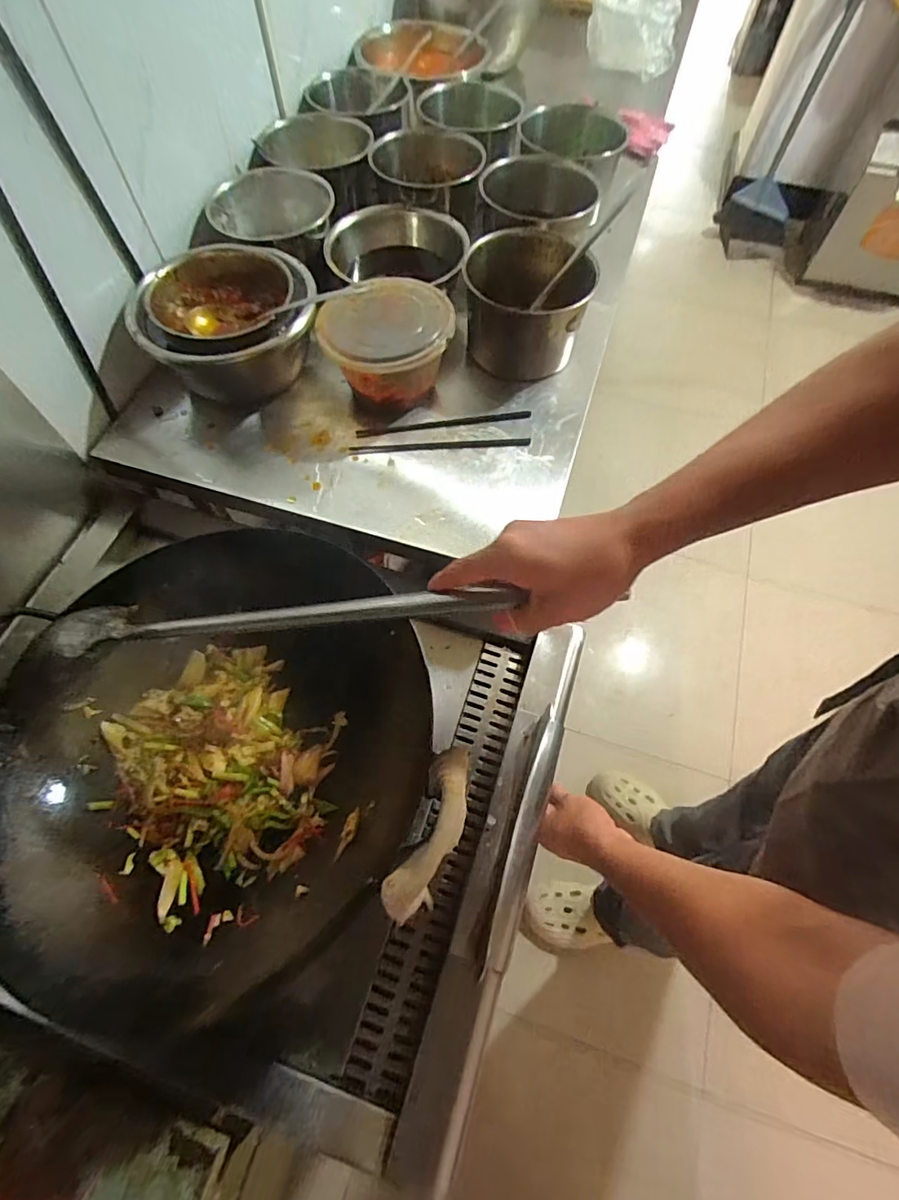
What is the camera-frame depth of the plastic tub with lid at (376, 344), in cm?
68.5
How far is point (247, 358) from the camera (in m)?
0.634
